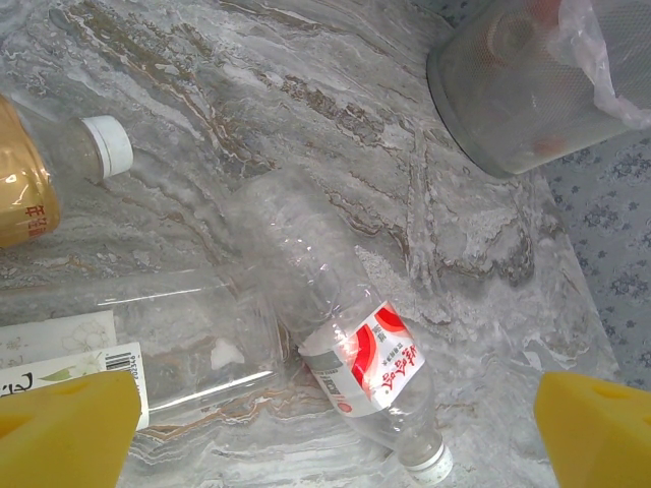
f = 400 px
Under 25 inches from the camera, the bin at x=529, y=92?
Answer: yes
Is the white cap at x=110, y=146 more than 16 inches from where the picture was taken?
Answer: no
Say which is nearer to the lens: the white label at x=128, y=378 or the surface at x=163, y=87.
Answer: That would be the white label at x=128, y=378.
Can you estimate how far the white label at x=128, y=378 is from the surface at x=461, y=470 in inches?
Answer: My estimate is 12.7 inches.
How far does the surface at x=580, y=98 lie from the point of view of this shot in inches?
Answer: I'd say 15.1 inches.
